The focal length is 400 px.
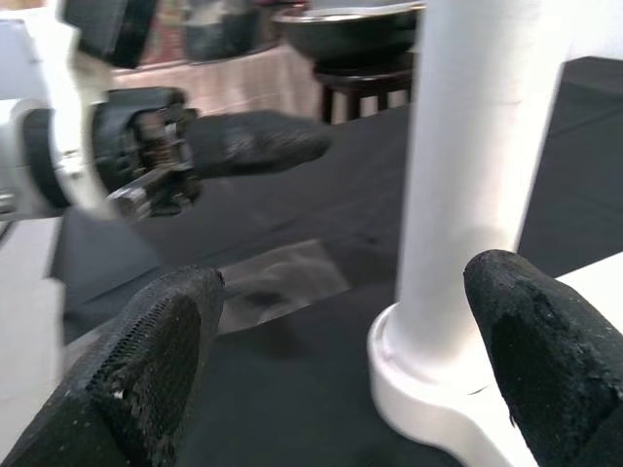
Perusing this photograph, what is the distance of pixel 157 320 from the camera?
6.9 cm

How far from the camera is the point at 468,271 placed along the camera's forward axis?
0.101m

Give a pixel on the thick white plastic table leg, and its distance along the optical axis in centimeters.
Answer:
(476,165), 12.5 centimeters

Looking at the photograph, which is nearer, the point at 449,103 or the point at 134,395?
the point at 134,395

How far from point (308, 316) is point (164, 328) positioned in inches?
7.17

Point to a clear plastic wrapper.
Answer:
(278, 282)

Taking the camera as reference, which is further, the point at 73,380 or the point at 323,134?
the point at 323,134

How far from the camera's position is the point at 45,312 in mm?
263

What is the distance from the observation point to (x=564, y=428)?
0.212 feet

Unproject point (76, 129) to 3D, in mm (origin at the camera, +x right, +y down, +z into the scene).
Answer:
(-102, -43, 169)

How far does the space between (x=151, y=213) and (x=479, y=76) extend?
0.481 feet

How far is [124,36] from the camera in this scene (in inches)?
6.90

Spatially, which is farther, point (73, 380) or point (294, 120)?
point (294, 120)

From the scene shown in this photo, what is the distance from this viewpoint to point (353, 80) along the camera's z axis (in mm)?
844

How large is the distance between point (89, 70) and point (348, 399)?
0.649 ft

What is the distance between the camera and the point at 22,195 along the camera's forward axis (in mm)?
189

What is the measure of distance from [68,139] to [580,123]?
1.645 feet

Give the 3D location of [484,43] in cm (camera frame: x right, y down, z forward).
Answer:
(4.8, -5.2, 11.0)

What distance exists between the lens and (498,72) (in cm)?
11.2
